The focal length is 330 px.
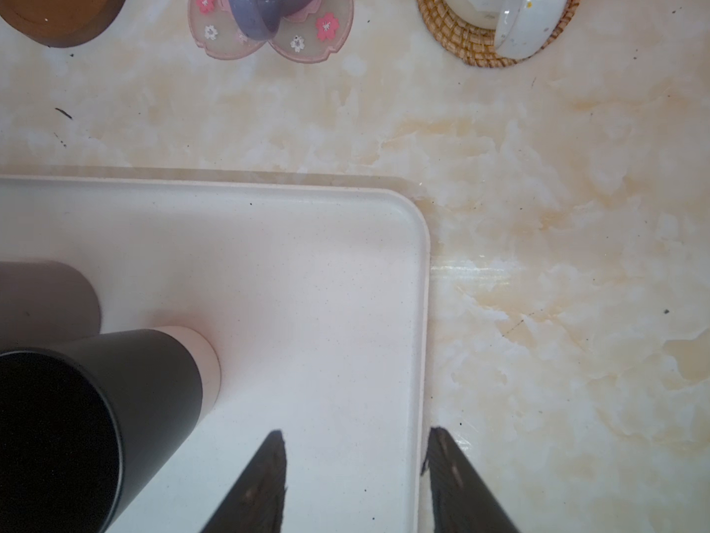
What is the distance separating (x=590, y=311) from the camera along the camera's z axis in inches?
8.68

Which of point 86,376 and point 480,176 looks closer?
point 86,376

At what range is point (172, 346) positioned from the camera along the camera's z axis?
19.8 cm

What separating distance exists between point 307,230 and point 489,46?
16.5cm

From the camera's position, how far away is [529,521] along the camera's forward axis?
22.4cm

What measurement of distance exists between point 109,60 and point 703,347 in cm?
45.2

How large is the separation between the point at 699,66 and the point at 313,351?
0.306 metres

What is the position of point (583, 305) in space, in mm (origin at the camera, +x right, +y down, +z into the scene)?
(150, 24, 221)

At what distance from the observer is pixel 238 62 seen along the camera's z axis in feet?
0.782

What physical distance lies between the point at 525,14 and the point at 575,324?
0.568ft

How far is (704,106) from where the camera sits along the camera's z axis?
8.42 inches

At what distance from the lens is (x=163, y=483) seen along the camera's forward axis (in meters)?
0.241

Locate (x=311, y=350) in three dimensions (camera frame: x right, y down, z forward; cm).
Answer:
(-3.0, 5.4, 23.3)

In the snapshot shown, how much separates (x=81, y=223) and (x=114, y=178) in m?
0.040

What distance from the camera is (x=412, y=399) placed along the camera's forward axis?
0.227 metres

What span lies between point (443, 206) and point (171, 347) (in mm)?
191

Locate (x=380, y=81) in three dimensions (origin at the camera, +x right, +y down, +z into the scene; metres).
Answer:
(0.018, -0.120, 0.230)

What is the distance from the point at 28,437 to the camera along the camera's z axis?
17.0 cm

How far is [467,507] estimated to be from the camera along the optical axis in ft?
0.231

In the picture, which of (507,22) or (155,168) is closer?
(507,22)

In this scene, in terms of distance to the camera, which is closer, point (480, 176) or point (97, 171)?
point (480, 176)
